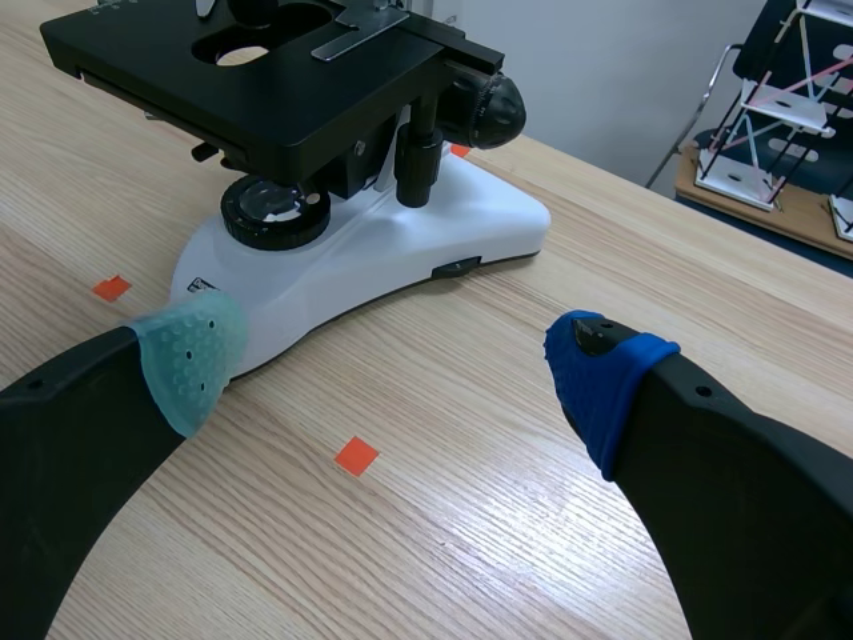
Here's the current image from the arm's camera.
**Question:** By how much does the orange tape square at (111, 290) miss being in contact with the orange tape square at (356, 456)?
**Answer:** 19 cm

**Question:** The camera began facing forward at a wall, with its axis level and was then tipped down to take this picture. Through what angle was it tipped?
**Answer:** 50°

